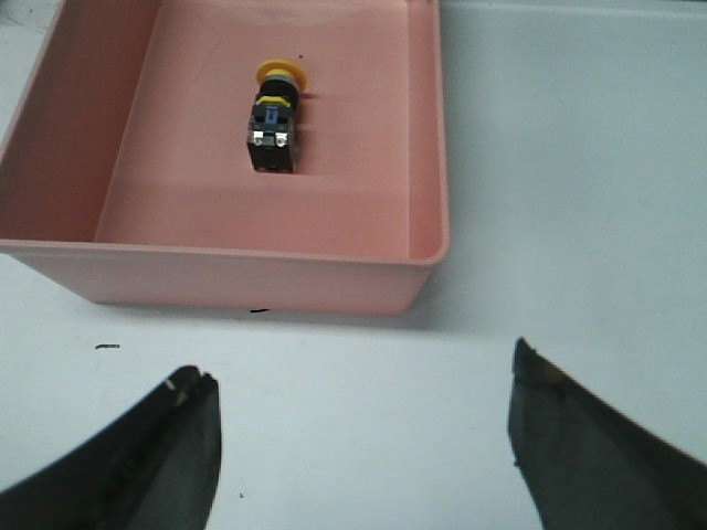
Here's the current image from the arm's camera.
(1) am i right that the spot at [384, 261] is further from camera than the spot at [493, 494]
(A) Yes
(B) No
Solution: (B)
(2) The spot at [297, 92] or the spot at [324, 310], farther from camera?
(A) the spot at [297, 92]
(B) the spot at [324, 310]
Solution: (A)
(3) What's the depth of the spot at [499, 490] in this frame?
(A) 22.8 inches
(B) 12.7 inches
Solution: (B)
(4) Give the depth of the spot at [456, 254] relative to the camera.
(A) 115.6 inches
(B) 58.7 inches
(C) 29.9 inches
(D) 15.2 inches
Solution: (D)
